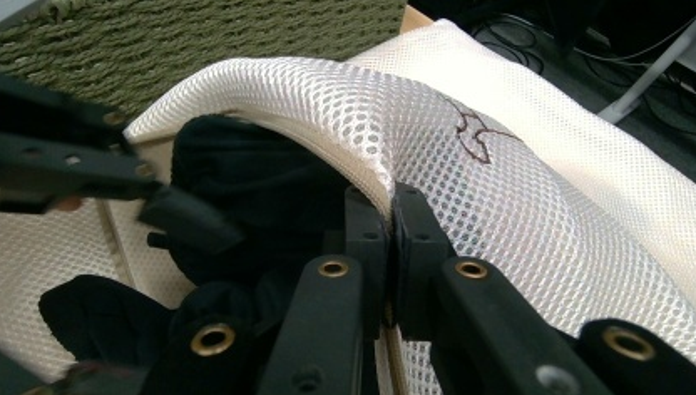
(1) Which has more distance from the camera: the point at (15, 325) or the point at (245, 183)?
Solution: The point at (15, 325).
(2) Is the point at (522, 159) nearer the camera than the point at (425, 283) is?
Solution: No.
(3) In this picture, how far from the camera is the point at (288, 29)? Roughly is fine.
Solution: 29 cm.
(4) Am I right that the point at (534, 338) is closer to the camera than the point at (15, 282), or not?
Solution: Yes.
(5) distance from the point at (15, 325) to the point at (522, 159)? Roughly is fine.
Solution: 28 cm.
